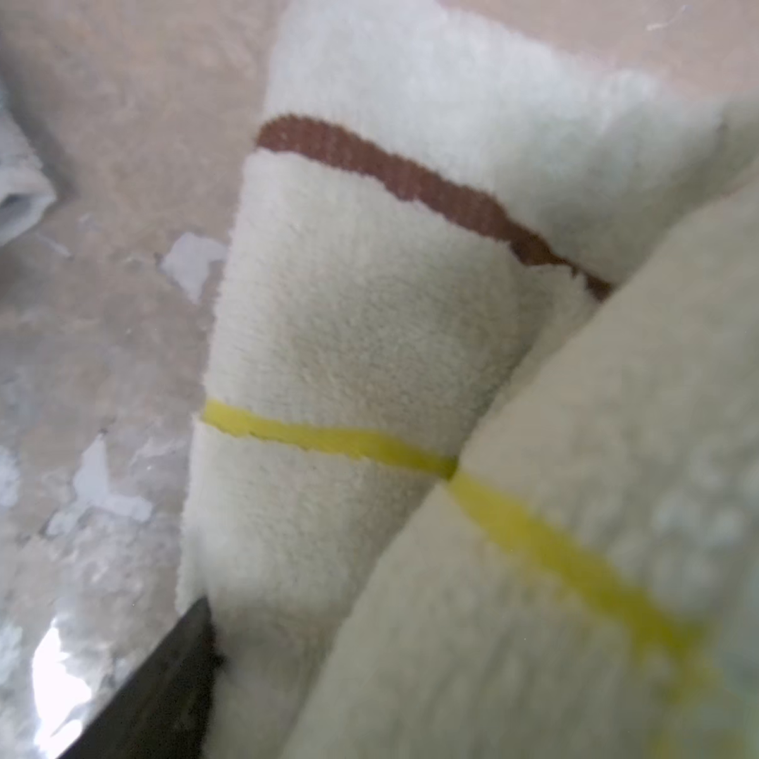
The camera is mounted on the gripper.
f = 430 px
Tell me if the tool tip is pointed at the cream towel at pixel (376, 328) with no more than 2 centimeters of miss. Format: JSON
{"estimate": false}
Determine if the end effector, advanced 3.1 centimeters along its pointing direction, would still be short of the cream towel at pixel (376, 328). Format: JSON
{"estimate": false}
